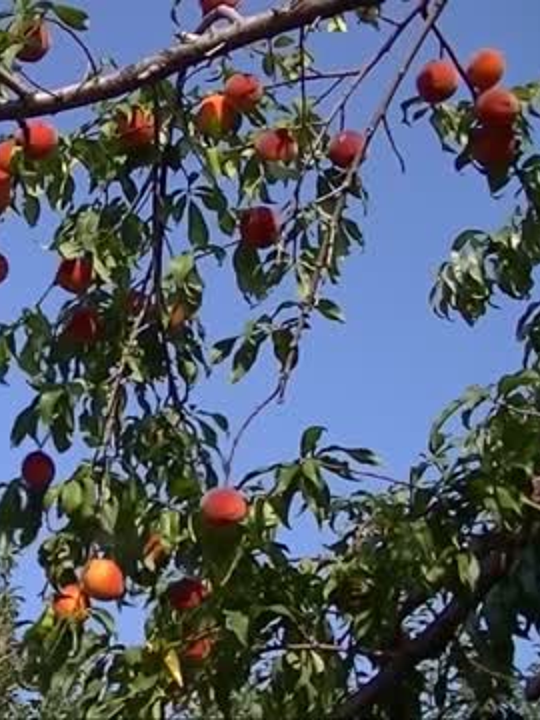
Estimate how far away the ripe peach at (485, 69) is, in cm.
347.9
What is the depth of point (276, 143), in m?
3.609
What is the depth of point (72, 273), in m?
3.463
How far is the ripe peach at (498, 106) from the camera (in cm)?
338.7
